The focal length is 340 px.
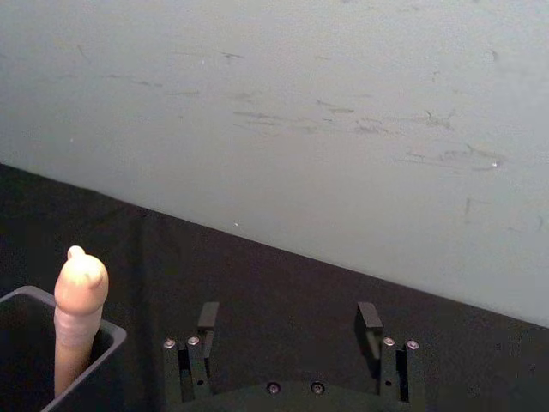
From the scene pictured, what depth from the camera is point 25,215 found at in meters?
0.45

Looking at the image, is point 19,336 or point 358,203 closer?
point 19,336

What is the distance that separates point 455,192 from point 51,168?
59.5 centimetres

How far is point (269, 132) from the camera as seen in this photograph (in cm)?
38.3

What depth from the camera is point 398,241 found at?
374 mm

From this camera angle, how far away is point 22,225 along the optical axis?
1.399ft

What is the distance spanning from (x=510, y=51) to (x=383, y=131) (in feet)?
0.38

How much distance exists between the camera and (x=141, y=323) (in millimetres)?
313

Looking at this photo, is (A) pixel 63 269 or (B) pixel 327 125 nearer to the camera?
(A) pixel 63 269

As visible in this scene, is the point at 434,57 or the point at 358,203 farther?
the point at 358,203

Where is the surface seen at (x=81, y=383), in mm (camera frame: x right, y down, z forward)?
(-67, 62, 118)

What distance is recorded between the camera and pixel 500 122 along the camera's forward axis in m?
0.29

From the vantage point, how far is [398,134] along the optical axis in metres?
0.33

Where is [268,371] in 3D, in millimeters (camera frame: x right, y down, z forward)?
(-4, 139, 284)

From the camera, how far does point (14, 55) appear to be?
0.49 metres

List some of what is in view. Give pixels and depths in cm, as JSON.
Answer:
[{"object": "spoon handle", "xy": [80, 313], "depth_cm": 11.7}]

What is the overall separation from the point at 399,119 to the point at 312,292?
0.644ft

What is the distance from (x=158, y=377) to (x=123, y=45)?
377 mm
